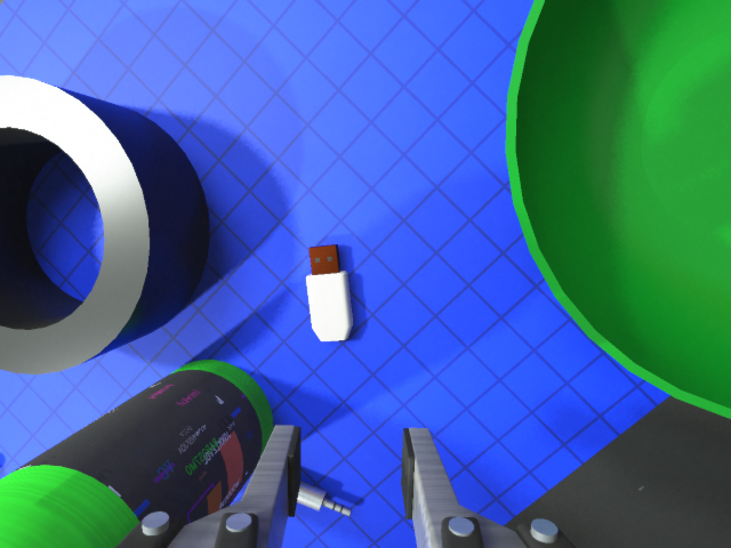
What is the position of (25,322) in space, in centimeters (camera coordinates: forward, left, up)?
(20.1, 13.7, -2.0)

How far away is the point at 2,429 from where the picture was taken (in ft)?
0.84

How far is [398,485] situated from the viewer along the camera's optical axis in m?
0.23

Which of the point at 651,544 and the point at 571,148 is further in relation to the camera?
the point at 651,544

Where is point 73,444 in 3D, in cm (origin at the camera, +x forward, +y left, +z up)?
(15.1, 8.8, -5.2)

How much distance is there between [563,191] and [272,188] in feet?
0.39

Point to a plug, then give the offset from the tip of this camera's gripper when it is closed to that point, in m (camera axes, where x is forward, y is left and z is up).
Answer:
[318,499], offset (0.091, 0.018, -0.053)

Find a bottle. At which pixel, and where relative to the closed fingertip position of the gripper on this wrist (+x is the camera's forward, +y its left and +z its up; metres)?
(126, 467), offset (0.011, 0.066, -0.008)

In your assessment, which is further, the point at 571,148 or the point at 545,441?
the point at 545,441

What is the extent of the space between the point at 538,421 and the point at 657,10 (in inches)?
6.38

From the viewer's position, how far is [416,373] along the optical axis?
0.22 m

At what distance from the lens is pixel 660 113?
189 millimetres

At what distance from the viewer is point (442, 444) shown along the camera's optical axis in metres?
0.22

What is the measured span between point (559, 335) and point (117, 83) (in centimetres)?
22.0

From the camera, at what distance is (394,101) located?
20.6cm

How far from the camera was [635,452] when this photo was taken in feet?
0.69

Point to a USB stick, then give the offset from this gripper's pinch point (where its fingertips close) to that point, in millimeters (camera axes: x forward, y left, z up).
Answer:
[329,295], offset (77, 11, 40)

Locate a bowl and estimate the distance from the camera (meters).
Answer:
[690,193], 0.191 meters

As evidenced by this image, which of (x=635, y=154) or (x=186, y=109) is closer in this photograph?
(x=635, y=154)

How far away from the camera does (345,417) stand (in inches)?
8.99

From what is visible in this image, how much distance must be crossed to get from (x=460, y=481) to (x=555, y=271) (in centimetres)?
11.3
